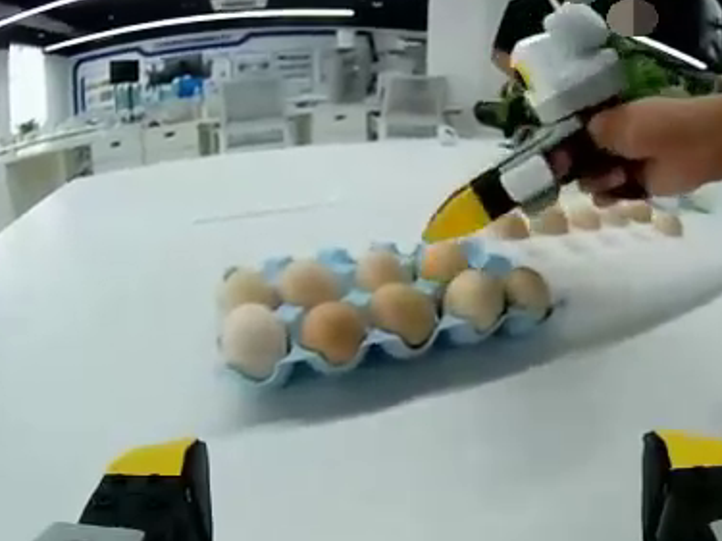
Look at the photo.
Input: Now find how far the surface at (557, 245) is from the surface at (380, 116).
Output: The surface at (380, 116) and the surface at (557, 245) sit about 263.4cm from each other.
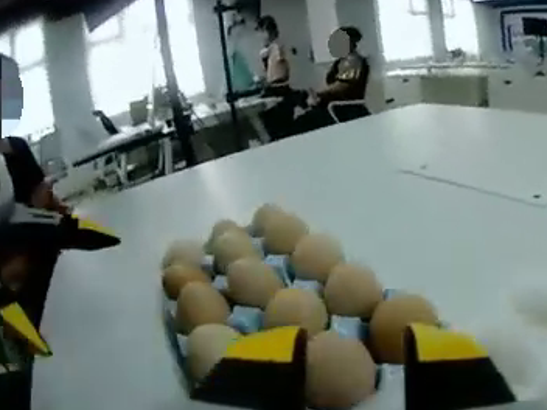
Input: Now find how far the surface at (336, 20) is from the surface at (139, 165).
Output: The surface at (139, 165) and the surface at (336, 20) sit about 322.5cm from each other.
